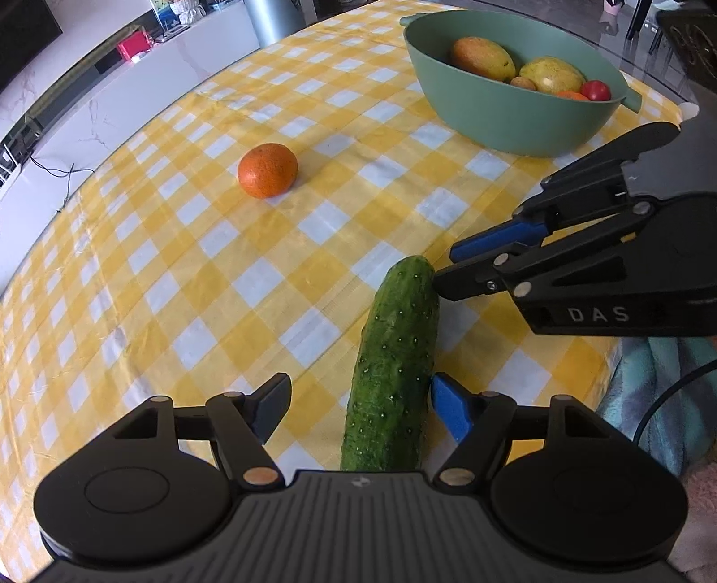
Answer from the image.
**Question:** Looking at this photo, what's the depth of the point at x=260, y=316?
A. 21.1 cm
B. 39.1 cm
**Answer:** A

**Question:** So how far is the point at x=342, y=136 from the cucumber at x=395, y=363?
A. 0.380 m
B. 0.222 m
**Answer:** B

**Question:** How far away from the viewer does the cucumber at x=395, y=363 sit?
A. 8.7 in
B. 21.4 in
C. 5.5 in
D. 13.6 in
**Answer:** C

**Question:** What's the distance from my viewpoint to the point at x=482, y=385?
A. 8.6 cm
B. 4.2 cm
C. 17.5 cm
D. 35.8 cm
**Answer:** C

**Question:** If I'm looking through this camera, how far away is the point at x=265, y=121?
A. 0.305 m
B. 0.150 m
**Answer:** A

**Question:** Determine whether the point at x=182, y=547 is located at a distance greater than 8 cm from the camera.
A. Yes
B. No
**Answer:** B

